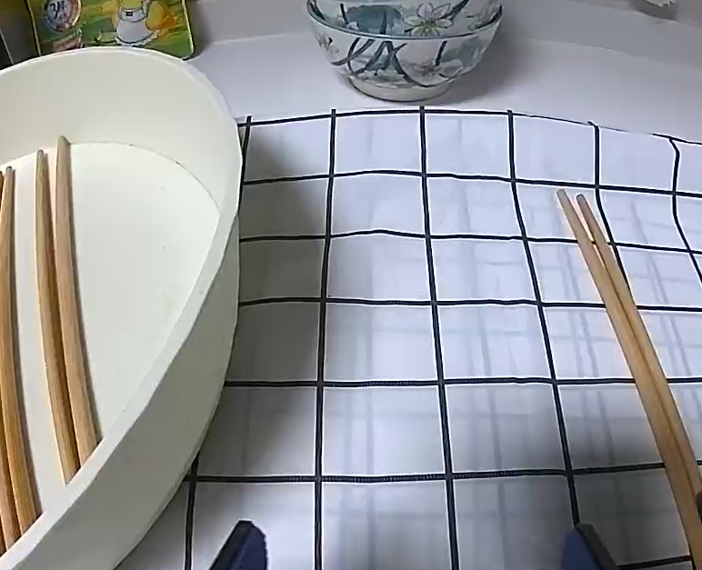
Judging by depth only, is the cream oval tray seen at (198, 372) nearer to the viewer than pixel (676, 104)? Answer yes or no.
Yes
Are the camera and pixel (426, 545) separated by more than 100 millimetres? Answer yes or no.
Yes
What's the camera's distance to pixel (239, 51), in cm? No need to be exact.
40 centimetres
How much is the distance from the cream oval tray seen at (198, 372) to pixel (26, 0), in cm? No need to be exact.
38 centimetres
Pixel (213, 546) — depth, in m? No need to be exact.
0.18 metres
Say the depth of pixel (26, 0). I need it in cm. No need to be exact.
34 centimetres
